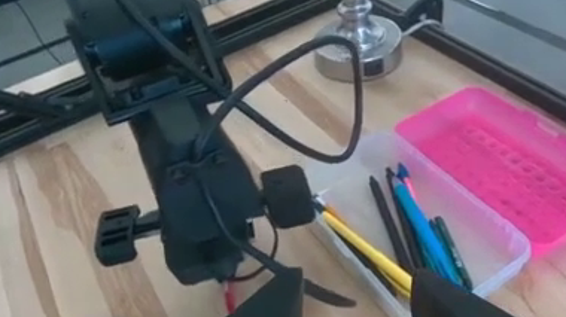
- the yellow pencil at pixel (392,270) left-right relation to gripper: right
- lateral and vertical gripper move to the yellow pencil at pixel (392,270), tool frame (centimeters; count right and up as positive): 6.2, -15.5
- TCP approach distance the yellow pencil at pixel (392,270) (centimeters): 29.5
